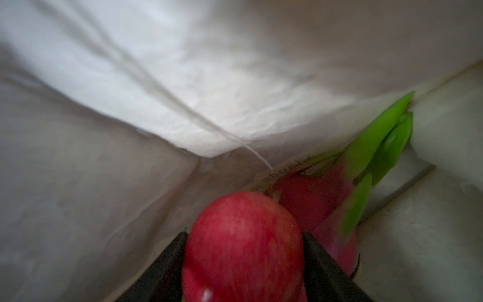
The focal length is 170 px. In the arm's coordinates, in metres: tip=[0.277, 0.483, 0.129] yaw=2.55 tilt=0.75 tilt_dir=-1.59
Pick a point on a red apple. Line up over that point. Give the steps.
Red apple: at (243, 256)
Going straight down, the gripper lands at: (241, 242)
Gap right in the image ≈ 0.013 m
Gap up in the image ≈ 0.005 m (as if seen from straight overhead; perspective puts the point's pixel below the landing spot)
Image right, in the arm's axes = (cos(yaw), sin(yaw)) = (cos(2.55), sin(2.55)) = (-0.830, 0.558)
Image up, in the arm's axes = (-sin(yaw), cos(yaw)) = (-0.558, -0.830)
Move = gap right * image right + gap up * image up = 0.013 * (-0.830, 0.558) + 0.005 * (-0.558, -0.830) = (-0.014, 0.003) m
Target = tip + move = (0.277, 0.483) + (-0.014, 0.003) = (0.263, 0.486) m
Length of the move = sqrt((-0.014)^2 + 0.003^2) = 0.014 m
Already lined up (within 0.02 m)? 0.014 < 0.02, so yes
